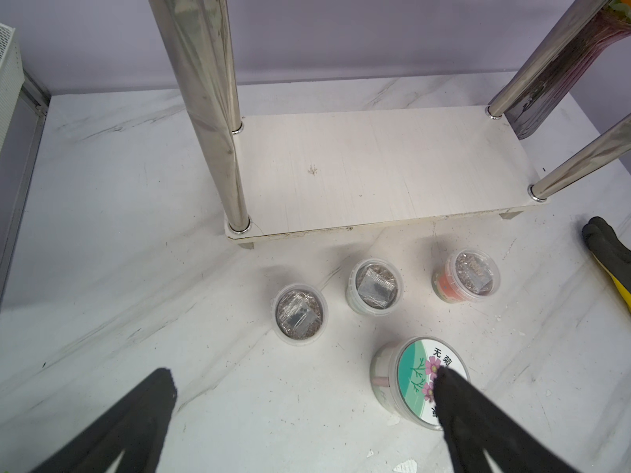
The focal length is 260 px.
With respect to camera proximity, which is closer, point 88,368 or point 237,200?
point 237,200

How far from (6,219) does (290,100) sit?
49.1 centimetres

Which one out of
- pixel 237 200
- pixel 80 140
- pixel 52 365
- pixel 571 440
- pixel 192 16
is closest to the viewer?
pixel 192 16

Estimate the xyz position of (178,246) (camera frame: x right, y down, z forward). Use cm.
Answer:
(-20.5, 1.3, 39.3)

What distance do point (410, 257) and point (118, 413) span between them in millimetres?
418

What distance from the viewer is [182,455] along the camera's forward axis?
0.301m

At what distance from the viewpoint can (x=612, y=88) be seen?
23.64 inches

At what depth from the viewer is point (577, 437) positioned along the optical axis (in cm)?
36.3

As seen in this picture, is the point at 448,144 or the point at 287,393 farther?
the point at 448,144

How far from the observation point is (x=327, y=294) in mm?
394

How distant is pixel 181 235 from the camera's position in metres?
0.399

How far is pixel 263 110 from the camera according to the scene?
0.514 metres

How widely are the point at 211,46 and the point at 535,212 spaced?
586 millimetres

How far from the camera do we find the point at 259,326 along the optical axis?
1.195ft

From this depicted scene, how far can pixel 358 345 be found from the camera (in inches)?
14.65

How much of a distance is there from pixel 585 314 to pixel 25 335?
0.799 metres

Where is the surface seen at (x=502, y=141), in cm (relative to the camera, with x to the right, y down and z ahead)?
(32.3, -15.5, 46.9)
